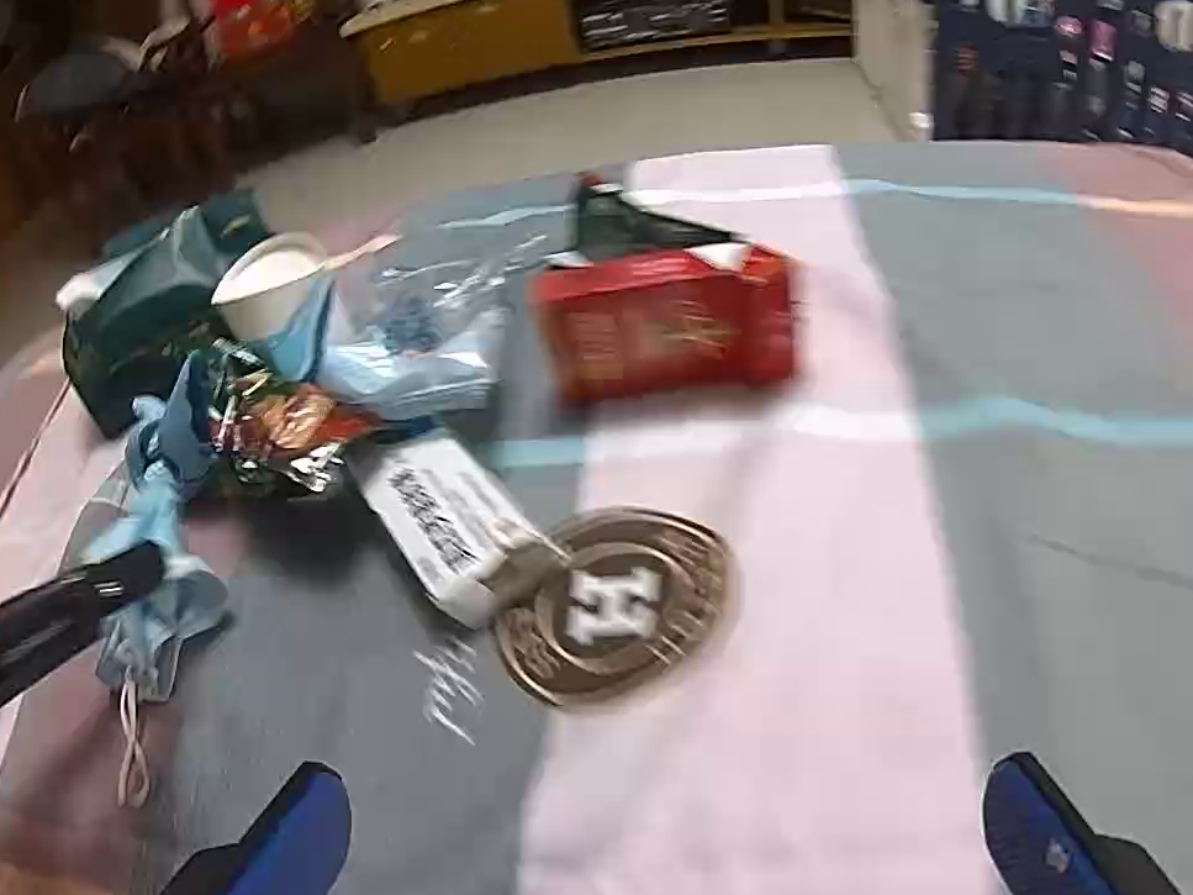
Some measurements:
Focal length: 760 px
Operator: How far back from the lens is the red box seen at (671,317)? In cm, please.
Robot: 28.5
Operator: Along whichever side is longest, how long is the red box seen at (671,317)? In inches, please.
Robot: 3.9
